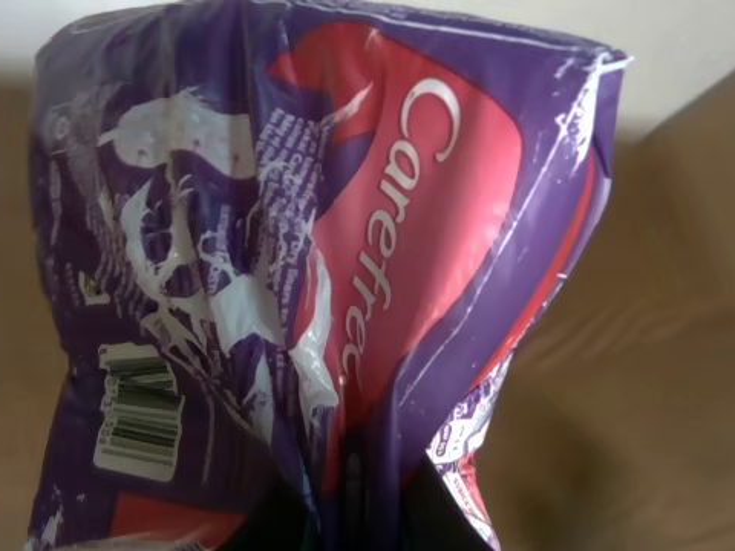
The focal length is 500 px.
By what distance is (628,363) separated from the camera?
2.060ft

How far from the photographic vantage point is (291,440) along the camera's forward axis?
0.251 feet

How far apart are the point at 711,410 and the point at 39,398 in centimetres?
75.8

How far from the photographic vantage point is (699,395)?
0.66 meters

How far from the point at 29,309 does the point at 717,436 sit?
77.6cm

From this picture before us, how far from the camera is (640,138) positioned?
0.88 m

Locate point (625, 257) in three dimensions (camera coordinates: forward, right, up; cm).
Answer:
(71.4, 36.4, 2.5)

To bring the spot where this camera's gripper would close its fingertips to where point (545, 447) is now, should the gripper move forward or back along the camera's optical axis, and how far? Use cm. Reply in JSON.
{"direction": "forward", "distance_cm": 42.5}

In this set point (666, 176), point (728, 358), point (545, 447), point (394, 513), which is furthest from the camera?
point (666, 176)

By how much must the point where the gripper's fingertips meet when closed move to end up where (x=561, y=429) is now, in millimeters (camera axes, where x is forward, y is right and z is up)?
(444, 212, -131)

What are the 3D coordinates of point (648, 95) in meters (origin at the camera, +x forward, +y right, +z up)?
(0.768, 0.427, 0.274)

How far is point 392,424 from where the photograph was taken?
74mm

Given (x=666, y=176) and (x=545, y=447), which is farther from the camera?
(x=666, y=176)

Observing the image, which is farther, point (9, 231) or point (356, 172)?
point (9, 231)

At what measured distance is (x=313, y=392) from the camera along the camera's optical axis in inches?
3.01

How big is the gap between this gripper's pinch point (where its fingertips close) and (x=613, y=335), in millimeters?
625

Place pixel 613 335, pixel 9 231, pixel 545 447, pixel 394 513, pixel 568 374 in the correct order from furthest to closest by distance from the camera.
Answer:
pixel 613 335, pixel 568 374, pixel 545 447, pixel 9 231, pixel 394 513

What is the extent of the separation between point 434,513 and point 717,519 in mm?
706

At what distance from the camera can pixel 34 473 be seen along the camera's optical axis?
1.066ft

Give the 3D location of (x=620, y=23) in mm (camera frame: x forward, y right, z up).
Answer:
(585, 294, 293)

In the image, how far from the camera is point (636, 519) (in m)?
0.53

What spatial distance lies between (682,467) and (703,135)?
0.53m

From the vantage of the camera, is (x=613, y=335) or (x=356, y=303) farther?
(x=613, y=335)

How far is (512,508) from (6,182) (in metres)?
0.53

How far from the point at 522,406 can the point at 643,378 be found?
0.21m

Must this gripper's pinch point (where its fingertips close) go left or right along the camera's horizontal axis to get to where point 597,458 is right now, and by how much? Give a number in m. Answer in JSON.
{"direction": "right", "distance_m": 0.254}

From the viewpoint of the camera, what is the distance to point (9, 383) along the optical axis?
0.34 m
